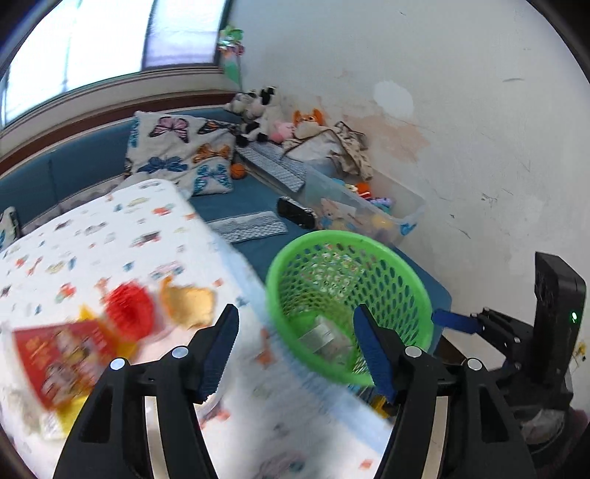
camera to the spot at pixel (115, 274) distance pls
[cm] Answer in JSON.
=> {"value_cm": 25.5}
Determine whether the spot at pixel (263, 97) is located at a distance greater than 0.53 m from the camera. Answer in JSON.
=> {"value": true}
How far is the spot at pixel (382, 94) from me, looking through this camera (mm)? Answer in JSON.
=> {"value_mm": 722}
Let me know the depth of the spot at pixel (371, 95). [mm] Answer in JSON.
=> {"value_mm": 758}
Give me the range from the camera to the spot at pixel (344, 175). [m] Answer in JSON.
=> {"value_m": 0.950}
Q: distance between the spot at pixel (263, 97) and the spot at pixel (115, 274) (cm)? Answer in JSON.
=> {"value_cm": 115.6}
